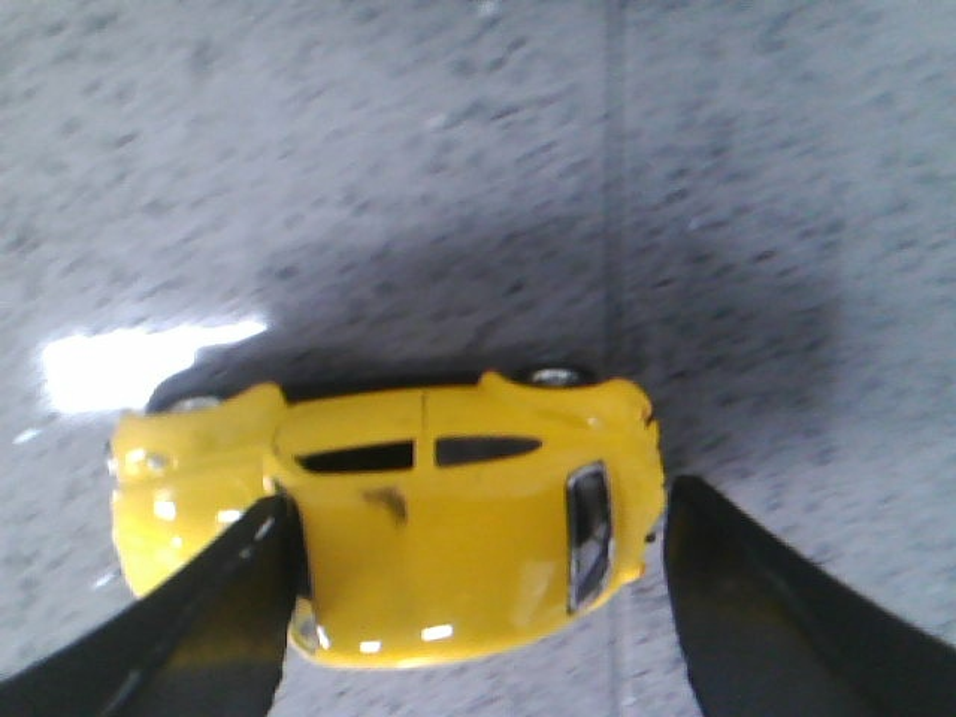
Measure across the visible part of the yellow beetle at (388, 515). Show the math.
Actual span ≈ 4.5 cm
Opposite edges: (382, 390), (397, 666)
Span in pixels = sqrt((397 - 382)^2 + (666 - 390)^2) = 276 px
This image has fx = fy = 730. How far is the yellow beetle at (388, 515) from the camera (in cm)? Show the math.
Distance = focal length * actual span / span in pixels = 730 * 4.5 / 276 = 11.9 cm
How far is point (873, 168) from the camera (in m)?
0.15
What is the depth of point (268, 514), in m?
0.10
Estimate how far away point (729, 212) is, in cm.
14.8
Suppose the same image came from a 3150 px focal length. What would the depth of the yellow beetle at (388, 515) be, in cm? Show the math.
Distance = focal length * actual span / span in pixels = 3150 * 4.5 / 276 = 51.4 cm
